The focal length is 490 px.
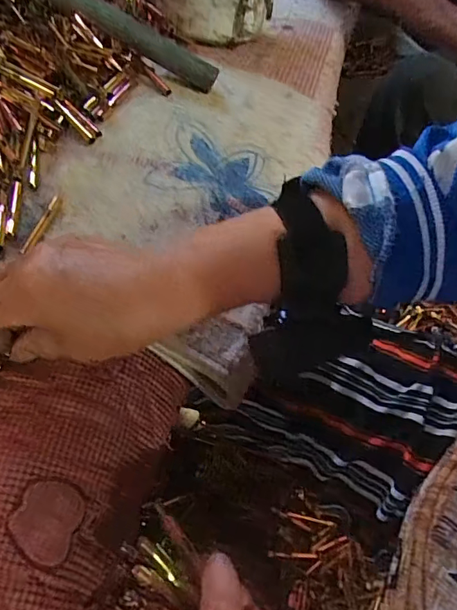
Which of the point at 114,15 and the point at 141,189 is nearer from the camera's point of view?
the point at 141,189

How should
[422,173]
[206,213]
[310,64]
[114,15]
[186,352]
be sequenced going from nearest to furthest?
[422,173] < [186,352] < [206,213] < [114,15] < [310,64]

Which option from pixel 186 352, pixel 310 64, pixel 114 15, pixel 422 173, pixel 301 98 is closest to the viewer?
pixel 422 173

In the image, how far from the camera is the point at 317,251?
0.266 meters

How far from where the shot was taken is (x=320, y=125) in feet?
1.622

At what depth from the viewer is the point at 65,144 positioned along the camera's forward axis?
1.320ft

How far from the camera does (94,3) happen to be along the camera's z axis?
42.4 cm

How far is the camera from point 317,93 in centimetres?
52.4

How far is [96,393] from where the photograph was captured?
28.9 centimetres

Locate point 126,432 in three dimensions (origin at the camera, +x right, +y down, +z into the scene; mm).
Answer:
(-60, 75, 293)

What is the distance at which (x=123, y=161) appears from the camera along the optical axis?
1.293 feet

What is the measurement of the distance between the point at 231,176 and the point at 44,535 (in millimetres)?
293

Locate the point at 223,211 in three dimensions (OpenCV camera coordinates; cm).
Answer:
(-0.4, -7.4, 38.6)

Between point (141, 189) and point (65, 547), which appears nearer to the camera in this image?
point (65, 547)

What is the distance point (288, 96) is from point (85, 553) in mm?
433

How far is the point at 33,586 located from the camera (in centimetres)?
23.5

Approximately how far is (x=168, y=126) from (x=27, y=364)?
23.1 centimetres

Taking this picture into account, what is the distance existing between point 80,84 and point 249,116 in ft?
0.500

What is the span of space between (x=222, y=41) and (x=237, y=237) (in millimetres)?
379

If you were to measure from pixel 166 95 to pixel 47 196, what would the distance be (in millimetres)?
148

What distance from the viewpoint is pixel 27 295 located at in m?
0.252

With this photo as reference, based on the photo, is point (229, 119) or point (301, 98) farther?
point (301, 98)

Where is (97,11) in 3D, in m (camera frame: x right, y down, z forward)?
(-0.116, -0.260, 0.425)
